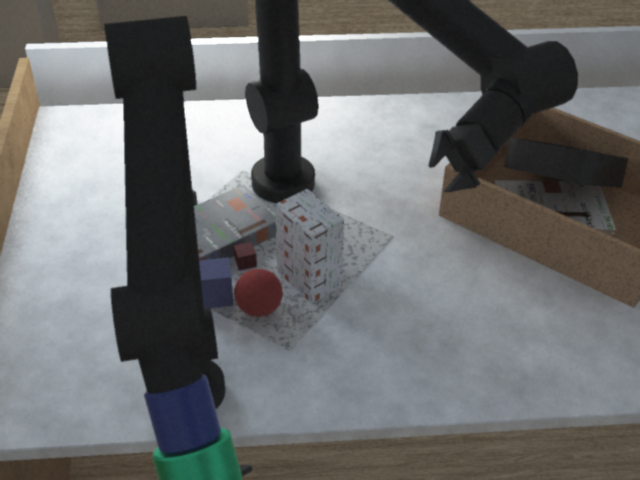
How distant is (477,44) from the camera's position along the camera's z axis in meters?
1.333

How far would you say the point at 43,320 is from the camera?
5.093ft

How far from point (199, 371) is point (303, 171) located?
2.986 ft

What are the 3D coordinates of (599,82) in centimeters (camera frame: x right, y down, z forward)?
(66.9, -37.7, 217.9)

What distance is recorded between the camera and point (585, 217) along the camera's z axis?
1.745 meters

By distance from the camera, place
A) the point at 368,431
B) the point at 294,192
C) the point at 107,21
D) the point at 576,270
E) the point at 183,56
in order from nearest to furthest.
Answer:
1. the point at 183,56
2. the point at 368,431
3. the point at 576,270
4. the point at 294,192
5. the point at 107,21

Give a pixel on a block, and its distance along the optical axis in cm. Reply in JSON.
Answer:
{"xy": [216, 283], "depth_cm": 153.7}

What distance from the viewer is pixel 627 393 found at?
145.3cm

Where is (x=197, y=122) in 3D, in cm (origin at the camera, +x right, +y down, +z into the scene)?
(-26.7, -25.6, 198.1)

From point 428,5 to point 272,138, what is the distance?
46.7 cm

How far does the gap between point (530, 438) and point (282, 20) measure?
4.119 feet

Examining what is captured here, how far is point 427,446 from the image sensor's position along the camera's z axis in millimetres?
2228

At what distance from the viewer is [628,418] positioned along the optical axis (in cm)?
143.2

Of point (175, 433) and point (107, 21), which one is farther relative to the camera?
point (107, 21)

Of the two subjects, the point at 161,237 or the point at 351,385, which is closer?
the point at 161,237

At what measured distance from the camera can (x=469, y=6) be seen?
1.345m

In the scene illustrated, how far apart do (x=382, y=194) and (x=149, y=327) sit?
97.4 cm

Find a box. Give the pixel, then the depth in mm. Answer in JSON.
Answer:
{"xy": [309, 245], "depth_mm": 1497}

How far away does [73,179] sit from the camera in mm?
1832
